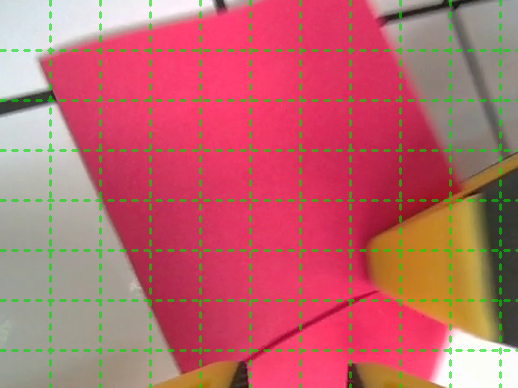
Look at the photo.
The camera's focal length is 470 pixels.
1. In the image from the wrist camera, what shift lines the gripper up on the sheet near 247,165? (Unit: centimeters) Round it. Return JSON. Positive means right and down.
{"right_cm": -2, "down_cm": -2}
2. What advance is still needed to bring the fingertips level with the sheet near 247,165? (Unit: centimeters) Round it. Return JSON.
{"result_cm": 7}
